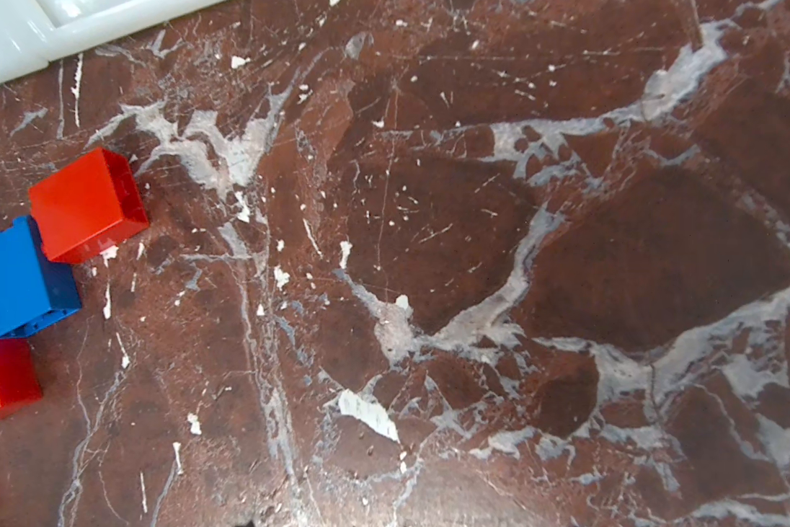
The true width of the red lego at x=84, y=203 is 42 mm.
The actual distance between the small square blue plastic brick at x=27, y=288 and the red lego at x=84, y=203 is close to 42 mm.
